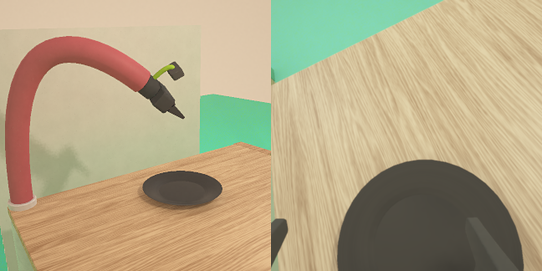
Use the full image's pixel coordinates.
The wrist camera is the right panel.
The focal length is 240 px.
- estimated depth of the point at column 366, row 81: 56.3 centimetres
- the plate at column 422, row 221 depth value: 38.2 centimetres
- depth at the point at column 388, row 148: 46.3 centimetres
- the point at column 453, row 23 depth value: 59.3 centimetres
- depth to the point at column 392, row 159: 45.1 centimetres
- the point at column 356, row 24 distance from lens: 193.6 centimetres
- the point at column 467, row 182 camera depth: 38.5 centimetres
